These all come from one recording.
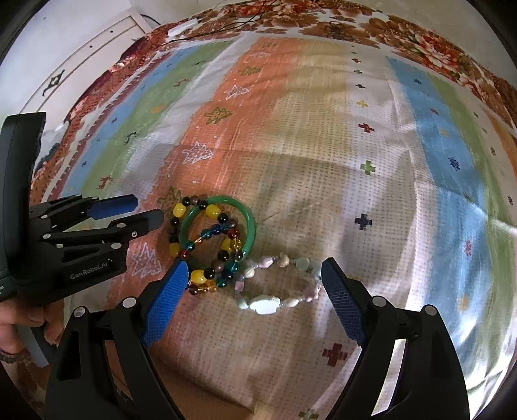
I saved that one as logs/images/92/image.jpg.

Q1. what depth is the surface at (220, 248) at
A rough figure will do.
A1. The depth is 7 in.

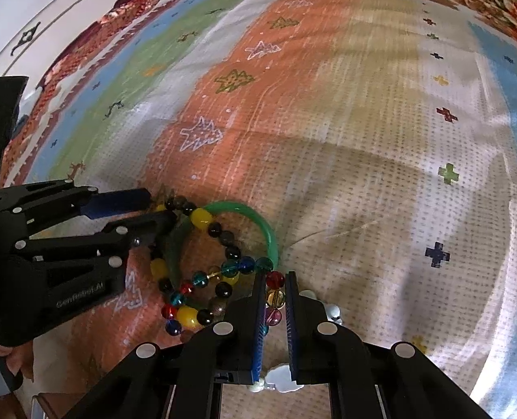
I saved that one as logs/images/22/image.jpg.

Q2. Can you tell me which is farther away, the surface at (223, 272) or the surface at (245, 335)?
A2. The surface at (223, 272) sits farther back.

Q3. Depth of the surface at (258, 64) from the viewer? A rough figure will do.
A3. Close to 9 in.

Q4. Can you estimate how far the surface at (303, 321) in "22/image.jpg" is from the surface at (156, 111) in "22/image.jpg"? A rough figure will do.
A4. Best guess: 9 in.

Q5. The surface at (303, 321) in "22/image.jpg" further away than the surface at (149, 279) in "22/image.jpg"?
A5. Nope.

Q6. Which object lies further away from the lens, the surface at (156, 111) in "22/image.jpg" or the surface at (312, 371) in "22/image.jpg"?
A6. The farther one is the surface at (156, 111) in "22/image.jpg".

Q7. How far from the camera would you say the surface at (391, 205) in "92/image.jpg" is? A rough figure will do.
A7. About 6 in from the camera.

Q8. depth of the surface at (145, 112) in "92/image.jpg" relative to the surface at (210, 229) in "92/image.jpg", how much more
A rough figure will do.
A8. My estimate is 5 in.

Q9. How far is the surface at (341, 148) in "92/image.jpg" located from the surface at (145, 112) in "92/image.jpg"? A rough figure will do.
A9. I get 13 in.

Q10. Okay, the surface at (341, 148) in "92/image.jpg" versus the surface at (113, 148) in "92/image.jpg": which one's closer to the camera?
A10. The surface at (341, 148) in "92/image.jpg" is closer.

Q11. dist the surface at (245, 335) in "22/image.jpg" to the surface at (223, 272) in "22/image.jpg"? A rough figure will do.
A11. Straight line: 3 in.

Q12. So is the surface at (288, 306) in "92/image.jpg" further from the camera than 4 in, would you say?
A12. Yep.

